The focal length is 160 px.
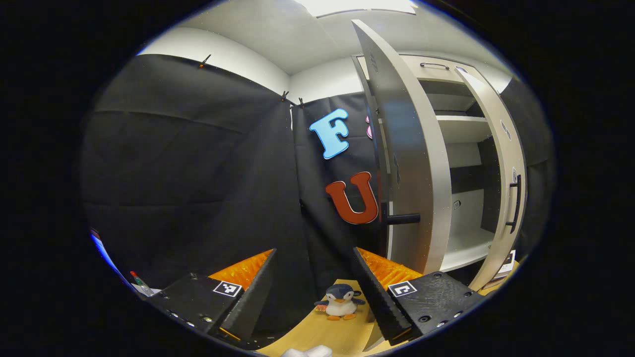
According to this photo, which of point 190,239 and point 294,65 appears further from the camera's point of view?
point 294,65

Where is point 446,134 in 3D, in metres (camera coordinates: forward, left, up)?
(0.380, -0.438, 0.176)

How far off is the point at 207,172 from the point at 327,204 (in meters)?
0.757

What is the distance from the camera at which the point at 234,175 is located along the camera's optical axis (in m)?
0.668

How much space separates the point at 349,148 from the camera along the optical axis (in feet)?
3.194

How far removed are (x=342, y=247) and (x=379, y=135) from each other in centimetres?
93.4

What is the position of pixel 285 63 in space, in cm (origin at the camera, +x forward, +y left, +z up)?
(138.8, 37.9, 161.4)

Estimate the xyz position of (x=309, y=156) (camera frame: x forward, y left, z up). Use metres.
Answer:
(1.069, 0.045, 0.187)

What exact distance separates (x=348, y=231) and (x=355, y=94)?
42.56 inches

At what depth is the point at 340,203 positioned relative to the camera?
1.002 meters

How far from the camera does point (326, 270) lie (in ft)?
3.365

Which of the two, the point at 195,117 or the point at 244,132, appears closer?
the point at 195,117

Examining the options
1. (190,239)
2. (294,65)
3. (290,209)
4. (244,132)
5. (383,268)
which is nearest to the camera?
(383,268)

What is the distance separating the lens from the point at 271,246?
77.8 centimetres

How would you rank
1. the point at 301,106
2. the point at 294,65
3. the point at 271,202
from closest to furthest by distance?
the point at 271,202
the point at 301,106
the point at 294,65

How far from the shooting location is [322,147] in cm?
106.5

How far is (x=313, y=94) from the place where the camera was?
4.814ft

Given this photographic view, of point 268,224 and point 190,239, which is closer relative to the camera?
point 190,239

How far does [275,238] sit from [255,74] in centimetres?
159.7

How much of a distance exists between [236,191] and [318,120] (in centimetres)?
77.3

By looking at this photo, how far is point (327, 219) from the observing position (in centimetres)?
103.7

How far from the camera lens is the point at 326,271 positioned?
1.025 meters

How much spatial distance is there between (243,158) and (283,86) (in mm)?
1347
